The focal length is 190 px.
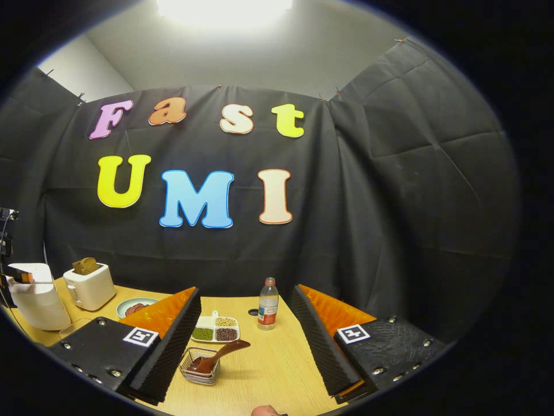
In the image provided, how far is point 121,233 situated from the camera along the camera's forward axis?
68.6 cm

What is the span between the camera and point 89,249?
58.3cm

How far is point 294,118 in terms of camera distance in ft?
3.540

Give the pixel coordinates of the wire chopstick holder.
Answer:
[198, 377]

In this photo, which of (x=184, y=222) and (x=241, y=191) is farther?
(x=241, y=191)

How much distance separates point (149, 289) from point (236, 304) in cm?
49.9

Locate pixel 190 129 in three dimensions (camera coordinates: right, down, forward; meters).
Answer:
(-0.467, -0.506, 0.867)

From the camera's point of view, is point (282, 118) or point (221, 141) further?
point (282, 118)

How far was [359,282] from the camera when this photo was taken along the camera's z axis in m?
0.675

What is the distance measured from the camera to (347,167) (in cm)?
89.3

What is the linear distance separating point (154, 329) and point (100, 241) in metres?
1.039

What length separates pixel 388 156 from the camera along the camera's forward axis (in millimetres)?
680

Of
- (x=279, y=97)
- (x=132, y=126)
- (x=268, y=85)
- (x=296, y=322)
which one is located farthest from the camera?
(x=268, y=85)

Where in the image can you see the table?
[273, 369]

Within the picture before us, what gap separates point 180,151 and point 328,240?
36.16 inches

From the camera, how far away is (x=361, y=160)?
84.5 cm

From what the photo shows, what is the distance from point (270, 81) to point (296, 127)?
1235mm

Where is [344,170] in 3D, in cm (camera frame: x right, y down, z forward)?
(35.7, -21.6, 90.4)

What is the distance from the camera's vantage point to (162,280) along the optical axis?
737mm
